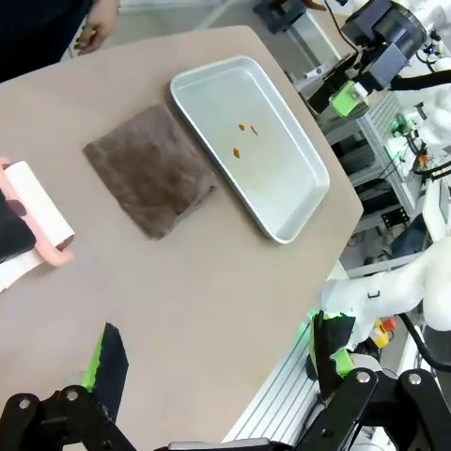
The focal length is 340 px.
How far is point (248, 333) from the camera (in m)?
0.532
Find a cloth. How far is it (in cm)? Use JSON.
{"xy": [147, 162], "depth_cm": 47.8}
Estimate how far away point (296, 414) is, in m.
0.735
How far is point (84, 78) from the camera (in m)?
0.456
